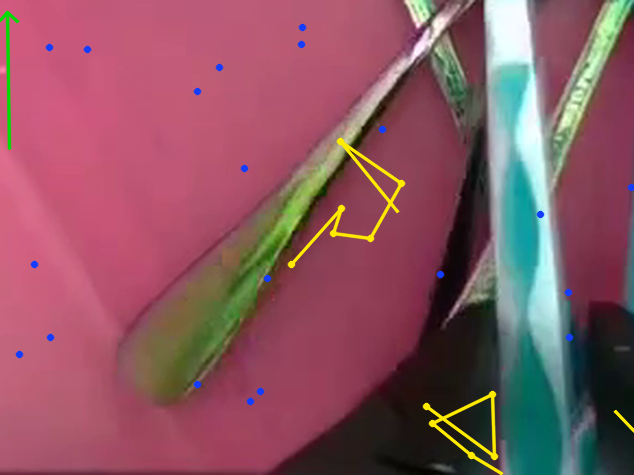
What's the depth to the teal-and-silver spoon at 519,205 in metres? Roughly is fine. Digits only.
0.10

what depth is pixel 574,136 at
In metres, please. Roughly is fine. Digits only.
0.11

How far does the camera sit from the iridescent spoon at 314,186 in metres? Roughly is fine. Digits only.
0.12

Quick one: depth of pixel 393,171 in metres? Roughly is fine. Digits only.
0.12

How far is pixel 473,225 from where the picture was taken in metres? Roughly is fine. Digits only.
0.12

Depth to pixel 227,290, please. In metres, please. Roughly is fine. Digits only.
0.13

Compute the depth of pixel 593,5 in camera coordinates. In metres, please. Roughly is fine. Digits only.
0.11

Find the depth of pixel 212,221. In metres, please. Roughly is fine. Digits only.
0.13

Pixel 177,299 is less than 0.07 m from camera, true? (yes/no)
No

